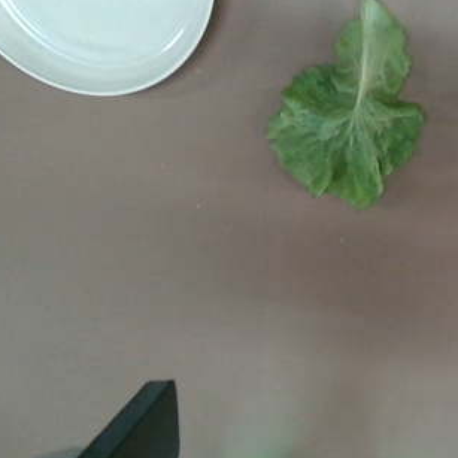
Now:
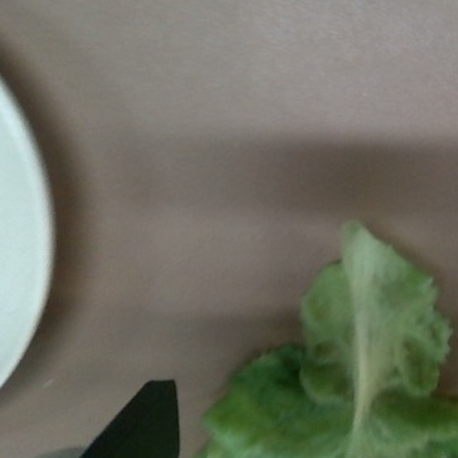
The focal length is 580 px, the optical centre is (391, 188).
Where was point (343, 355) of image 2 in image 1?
[355, 67]
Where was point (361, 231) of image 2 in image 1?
out of view
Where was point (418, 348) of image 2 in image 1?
[392, 67]
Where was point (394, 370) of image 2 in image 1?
[379, 77]
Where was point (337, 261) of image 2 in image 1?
[356, 18]
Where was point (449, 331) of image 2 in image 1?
[409, 62]
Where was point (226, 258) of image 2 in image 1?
[297, 11]
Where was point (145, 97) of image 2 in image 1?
out of view
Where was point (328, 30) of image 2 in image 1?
out of view
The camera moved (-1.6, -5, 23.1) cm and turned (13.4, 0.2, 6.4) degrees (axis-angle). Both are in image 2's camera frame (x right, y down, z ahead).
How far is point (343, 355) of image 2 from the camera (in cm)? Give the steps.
Same point in image 1: (355, 67)
Lens distortion: small
Without the rotation = (355, 67) rotated by (-13.4, -0.2, -6.4) degrees = (348, 209)
Disparity in y = 209 - 355 = -146 px
Pixels from centre = 209 - 188 = 21 px
Depth = (focal length × move down - pixels from centre × move ahead) / disparity = (580 × (-5) - 21 × 23.1) / (-146) = (-2900 - 485.1) / (-146) = -3385.1 / (-146) = 23.2 cm
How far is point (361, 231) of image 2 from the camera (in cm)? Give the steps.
Same point in image 1: out of view, so can't triangulate
Depth by eye ≈ 21.2 cm
